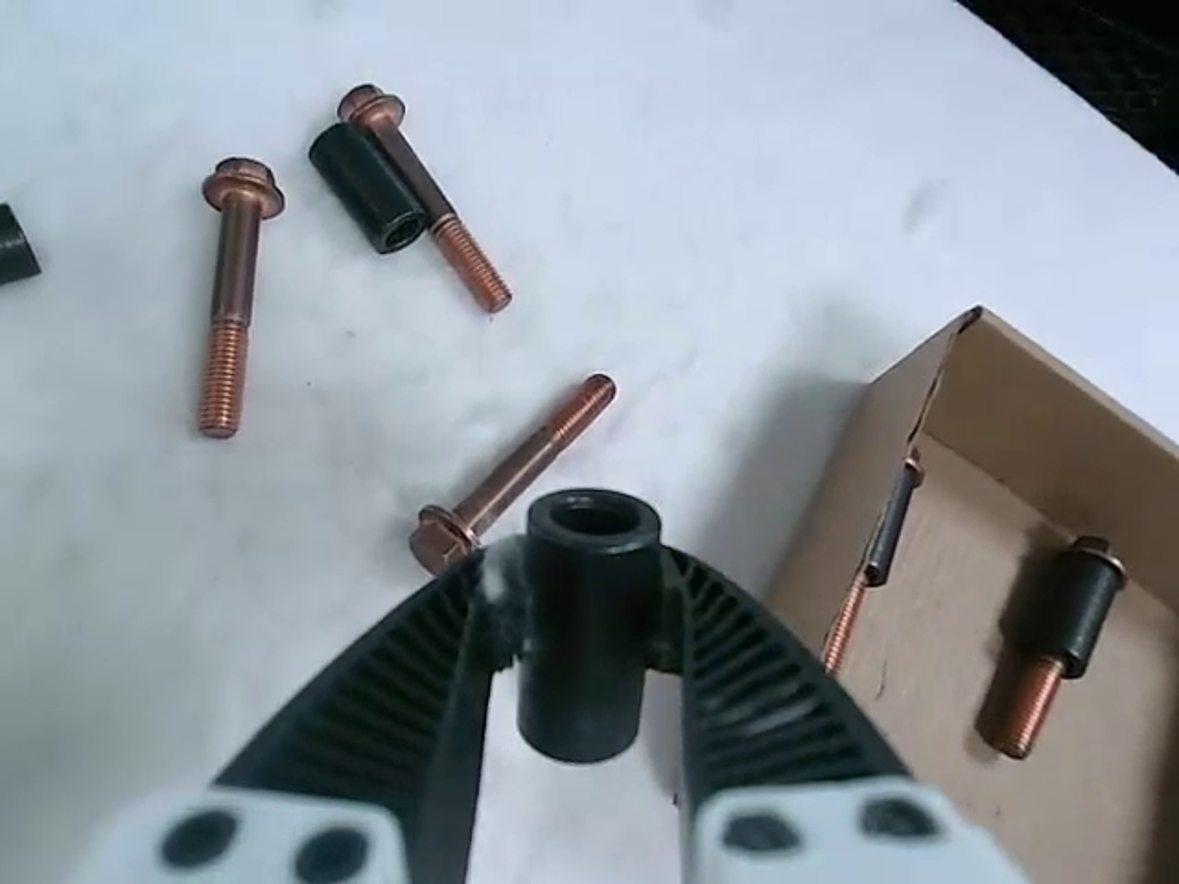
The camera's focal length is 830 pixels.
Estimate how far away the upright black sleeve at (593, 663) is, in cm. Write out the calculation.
Real size ≈ 4.1 cm
Edge pixels: (590, 764), (599, 491)
Apparent size = √((599 − 590)² + (764 − 491)²) = 273 px
Distance = focal length × real size / apparent size = 830 × 4.1 / 273 = 12.5 cm
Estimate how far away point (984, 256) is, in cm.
33.2
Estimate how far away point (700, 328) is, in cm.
27.2
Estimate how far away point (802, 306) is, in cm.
29.0
